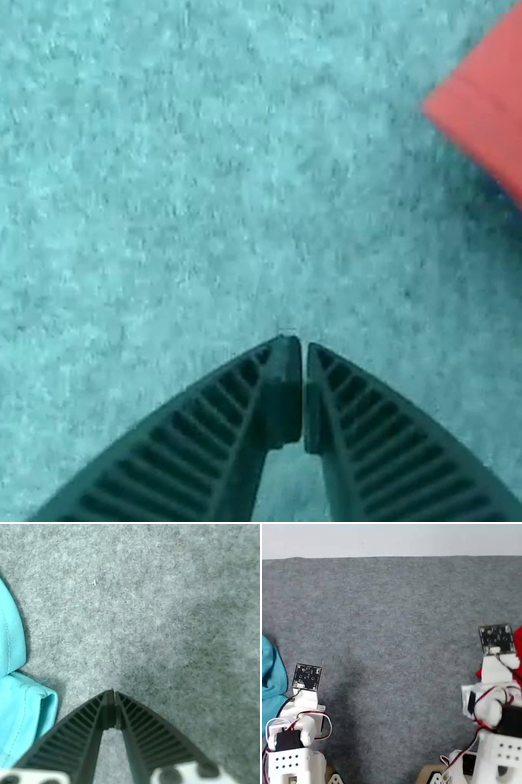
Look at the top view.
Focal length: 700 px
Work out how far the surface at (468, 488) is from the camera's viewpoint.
9.2 centimetres
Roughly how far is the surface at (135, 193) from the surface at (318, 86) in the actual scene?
7.5 centimetres
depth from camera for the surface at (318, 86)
24.8 centimetres
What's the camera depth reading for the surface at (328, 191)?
24.8 centimetres
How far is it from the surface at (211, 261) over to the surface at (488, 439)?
11.8 centimetres
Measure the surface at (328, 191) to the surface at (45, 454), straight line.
13.1 centimetres
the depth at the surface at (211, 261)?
24.8 centimetres
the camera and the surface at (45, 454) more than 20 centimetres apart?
yes
